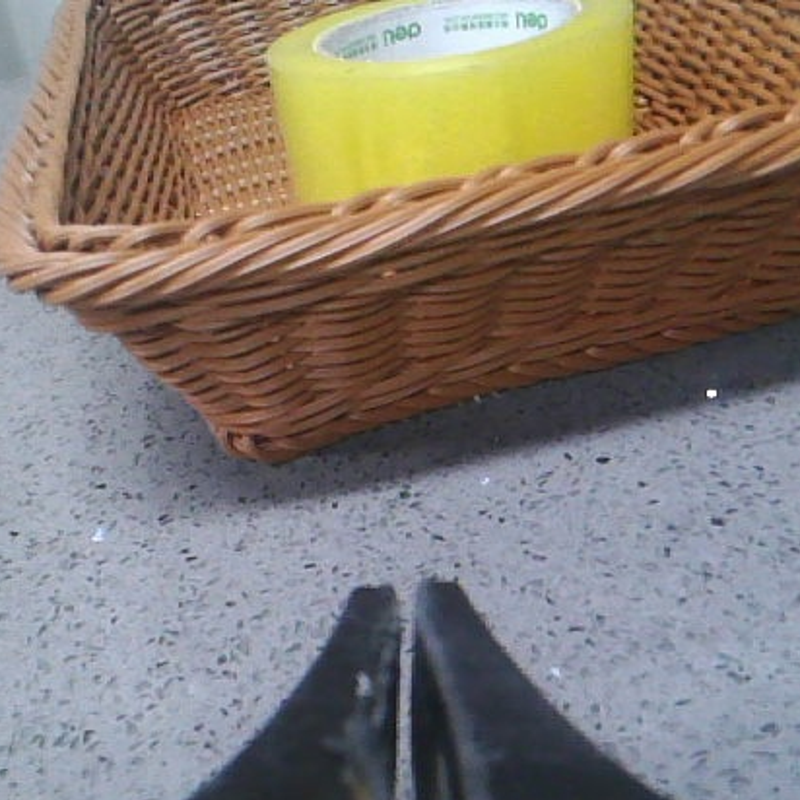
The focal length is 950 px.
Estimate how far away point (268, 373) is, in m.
0.197
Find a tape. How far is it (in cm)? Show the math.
Pixel: (399, 92)
Opposite edges: (279, 115), (631, 47)
Apparent size = sqrt((631 - 279)^2 + (115 - 47)^2) = 359 px
Actual size ≈ 10.0 cm
Distance from the camera = focal length * actual size / apparent size = 950 * 10.0 / 359 = 26.5 cm
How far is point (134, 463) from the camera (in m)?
0.231
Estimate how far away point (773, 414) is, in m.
0.215
